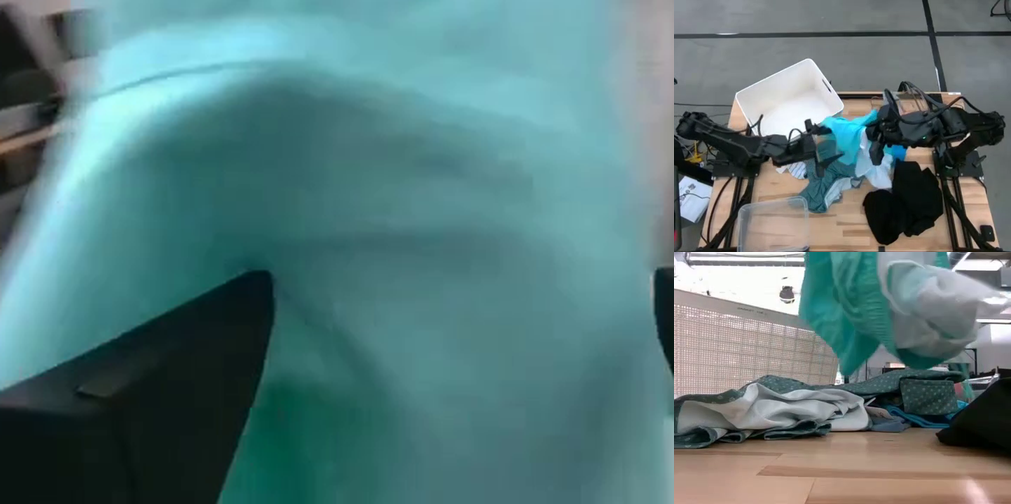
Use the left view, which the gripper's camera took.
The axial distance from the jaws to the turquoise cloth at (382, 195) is 0.5 cm.
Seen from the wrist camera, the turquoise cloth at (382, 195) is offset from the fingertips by 1.7 cm left.
